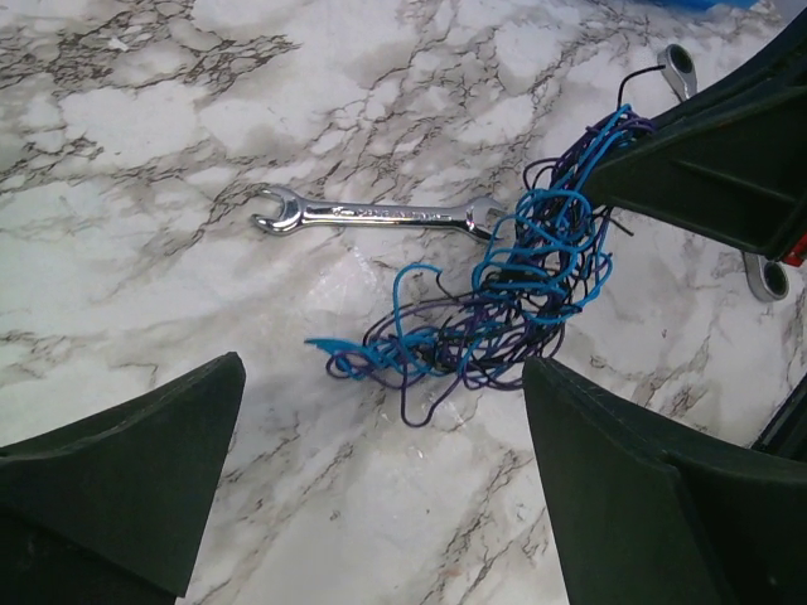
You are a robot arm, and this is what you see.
Q: How far to go forward till I'm level with the wrench seen at (474, 217)?
A: 14.9 centimetres more.
Q: In which lateral direction, left or right, does the wrench seen at (474, 217) sit relative to the gripper?
A: I'd say right.
